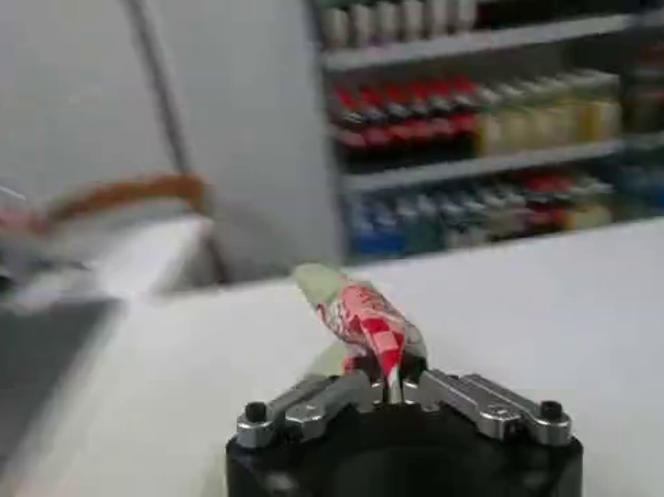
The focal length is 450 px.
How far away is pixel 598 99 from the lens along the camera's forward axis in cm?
129.0

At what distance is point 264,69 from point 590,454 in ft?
5.529

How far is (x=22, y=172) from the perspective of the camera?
1.936m

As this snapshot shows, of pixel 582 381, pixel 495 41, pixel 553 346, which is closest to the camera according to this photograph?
pixel 582 381

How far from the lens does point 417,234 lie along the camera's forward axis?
144.7 cm

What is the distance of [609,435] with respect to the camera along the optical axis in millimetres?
370

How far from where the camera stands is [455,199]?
1529mm

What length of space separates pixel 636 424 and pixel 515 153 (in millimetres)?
1127

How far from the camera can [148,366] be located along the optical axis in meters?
0.626

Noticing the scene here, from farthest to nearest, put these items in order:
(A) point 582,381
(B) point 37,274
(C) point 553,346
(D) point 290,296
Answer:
(B) point 37,274 → (D) point 290,296 → (C) point 553,346 → (A) point 582,381

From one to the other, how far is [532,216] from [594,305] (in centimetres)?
93.8

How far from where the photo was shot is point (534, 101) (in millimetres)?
1315

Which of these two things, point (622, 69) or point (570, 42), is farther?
point (570, 42)

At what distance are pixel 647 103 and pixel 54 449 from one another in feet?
5.318

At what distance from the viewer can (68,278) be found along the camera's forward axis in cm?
93.5

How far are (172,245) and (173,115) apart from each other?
2.973 feet

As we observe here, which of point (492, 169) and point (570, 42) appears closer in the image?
point (492, 169)

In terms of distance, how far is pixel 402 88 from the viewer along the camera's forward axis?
1500 millimetres

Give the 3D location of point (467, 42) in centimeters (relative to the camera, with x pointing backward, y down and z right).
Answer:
(-124.2, -58.4, 38.4)

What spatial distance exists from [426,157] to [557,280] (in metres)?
0.841

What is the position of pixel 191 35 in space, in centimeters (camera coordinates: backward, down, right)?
(-169.0, -78.7, -51.6)

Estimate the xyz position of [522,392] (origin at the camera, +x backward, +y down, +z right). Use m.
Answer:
(-0.436, 0.146, 0.193)

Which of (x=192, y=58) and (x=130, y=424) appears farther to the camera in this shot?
(x=192, y=58)
